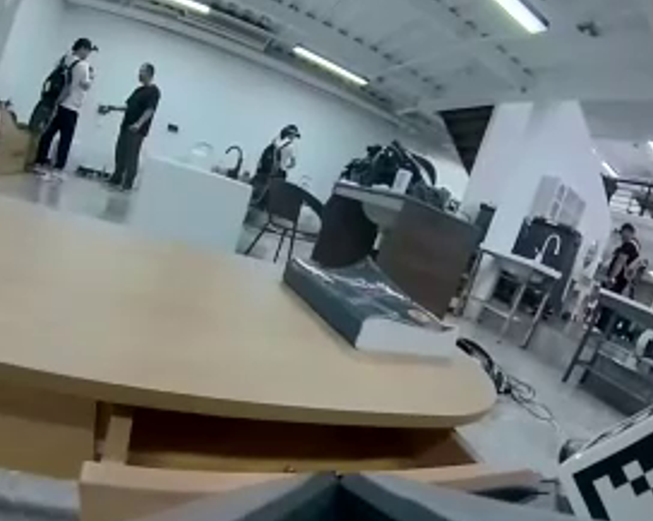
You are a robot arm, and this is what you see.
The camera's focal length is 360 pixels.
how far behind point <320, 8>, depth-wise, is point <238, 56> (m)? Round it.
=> ~0.7 meters.
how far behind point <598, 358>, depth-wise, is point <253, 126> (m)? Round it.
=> ~2.5 meters.
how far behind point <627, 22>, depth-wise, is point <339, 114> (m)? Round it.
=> ~3.1 meters.
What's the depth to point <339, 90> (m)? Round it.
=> ~5.1 meters.
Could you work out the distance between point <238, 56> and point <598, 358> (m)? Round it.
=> ~5.5 meters.
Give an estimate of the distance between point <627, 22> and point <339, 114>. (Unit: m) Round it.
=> ~3.8 meters.
